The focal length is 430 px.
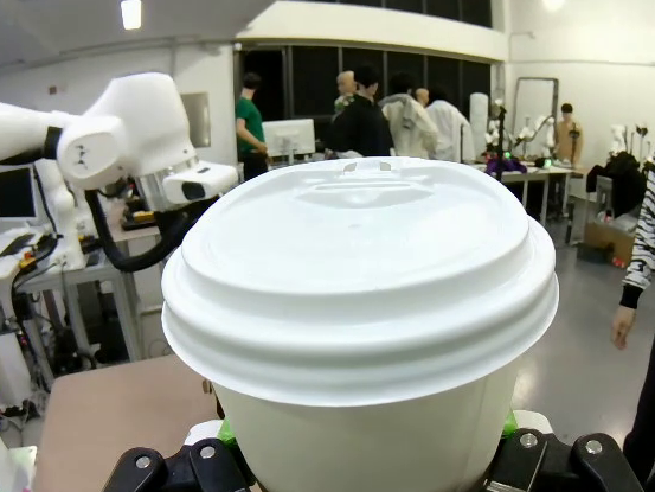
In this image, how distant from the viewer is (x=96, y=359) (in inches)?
89.71

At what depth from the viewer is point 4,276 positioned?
68.43 inches

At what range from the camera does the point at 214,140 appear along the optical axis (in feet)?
21.20

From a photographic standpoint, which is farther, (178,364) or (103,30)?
(103,30)

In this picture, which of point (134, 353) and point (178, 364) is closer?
point (178, 364)

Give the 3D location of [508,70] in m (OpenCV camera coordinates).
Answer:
(3.701, -3.681, 7.895)

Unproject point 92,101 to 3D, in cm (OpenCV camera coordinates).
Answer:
(-348.3, -218.0, 552.2)

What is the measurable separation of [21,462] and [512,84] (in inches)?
365.06

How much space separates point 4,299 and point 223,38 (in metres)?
5.51

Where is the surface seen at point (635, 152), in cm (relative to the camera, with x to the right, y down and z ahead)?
(381.2, -123.1, 432.6)

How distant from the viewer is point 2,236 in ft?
8.03

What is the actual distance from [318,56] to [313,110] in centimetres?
95.0

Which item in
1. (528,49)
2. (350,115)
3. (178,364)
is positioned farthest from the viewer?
(528,49)

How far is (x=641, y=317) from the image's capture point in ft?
8.91

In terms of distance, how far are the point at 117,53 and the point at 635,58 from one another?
7.95m

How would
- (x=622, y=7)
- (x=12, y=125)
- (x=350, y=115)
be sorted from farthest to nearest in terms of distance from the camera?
(x=622, y=7) > (x=350, y=115) > (x=12, y=125)

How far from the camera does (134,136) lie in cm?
46.0

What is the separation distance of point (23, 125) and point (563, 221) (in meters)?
6.21

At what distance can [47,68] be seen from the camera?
507.6cm

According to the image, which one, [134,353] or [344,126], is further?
[344,126]

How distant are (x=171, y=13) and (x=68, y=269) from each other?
3.60 meters

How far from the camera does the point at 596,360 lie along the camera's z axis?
226.9cm

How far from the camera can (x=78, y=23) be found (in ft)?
12.07
